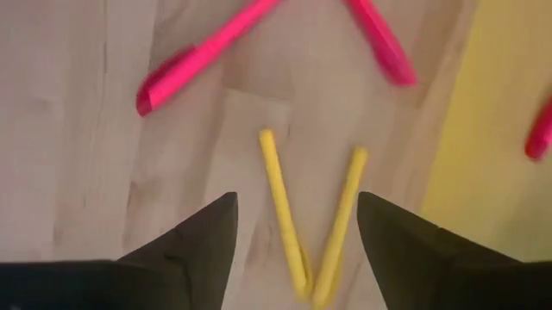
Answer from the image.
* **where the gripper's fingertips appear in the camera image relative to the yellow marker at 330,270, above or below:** Above.
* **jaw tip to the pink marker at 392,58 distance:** 0.13 metres.
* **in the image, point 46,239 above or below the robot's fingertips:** Below.
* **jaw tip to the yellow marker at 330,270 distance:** 0.14 metres.
